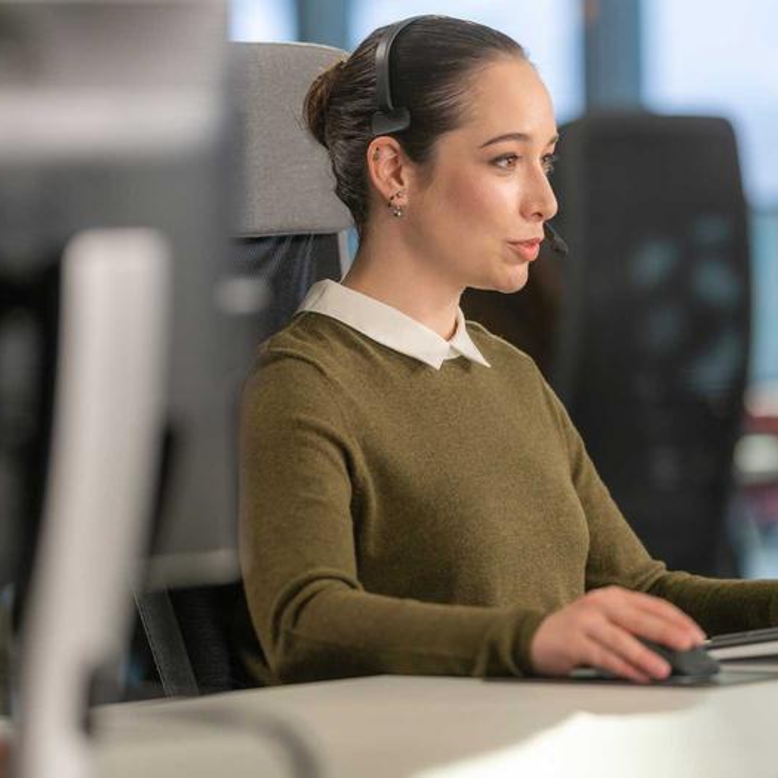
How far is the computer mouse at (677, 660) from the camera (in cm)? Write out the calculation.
Endpoints: (574, 670), (712, 678)
Physical span ≈ 9.3 cm
Span in pixels = √((712 - 574)² + (678 - 670)²) = 138 px
Focal length ≈ 3850 px
Depth = focal length · physical span / span in pixels = 3850 · 9.3 / 138 = 259.5 cm
